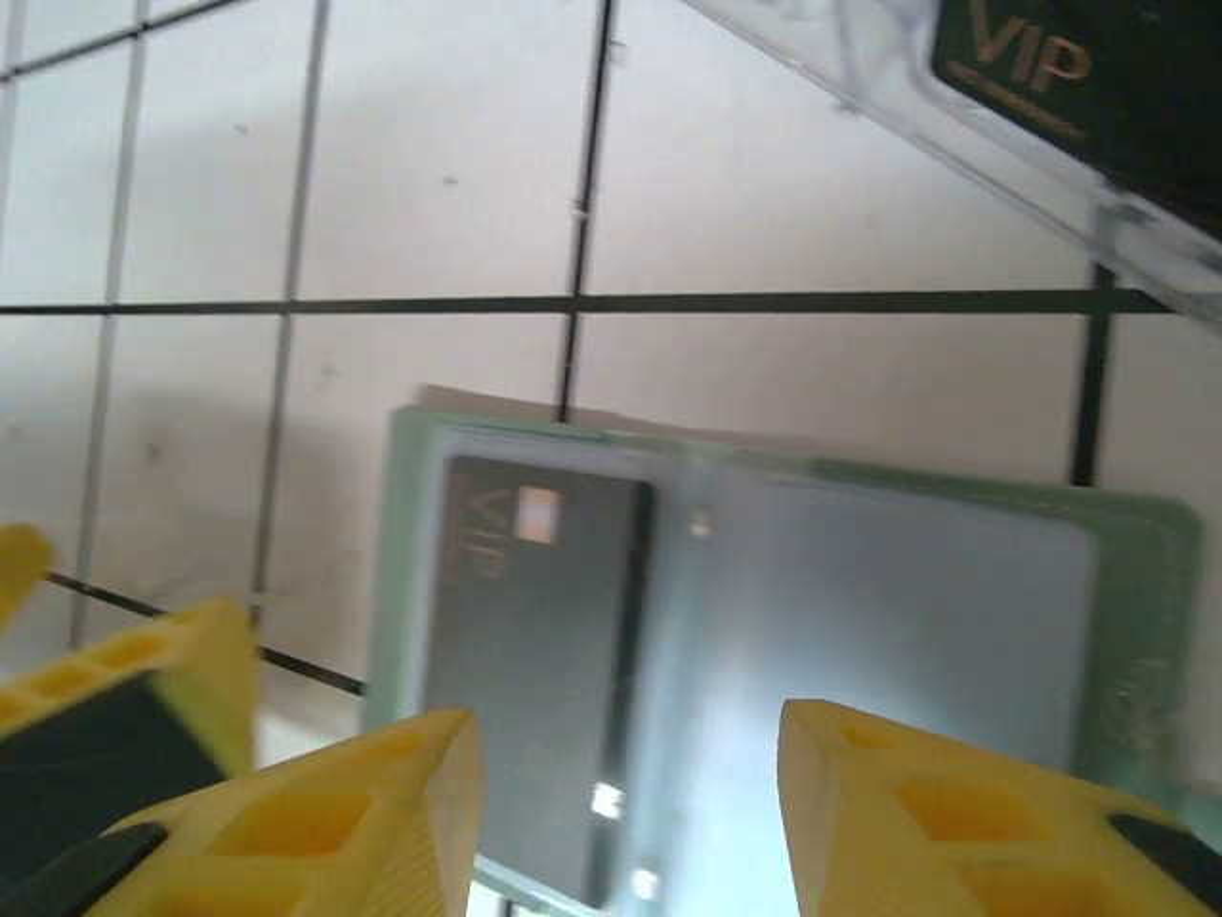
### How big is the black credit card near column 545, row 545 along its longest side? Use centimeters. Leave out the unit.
8.8

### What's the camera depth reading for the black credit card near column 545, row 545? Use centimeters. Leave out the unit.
15.9

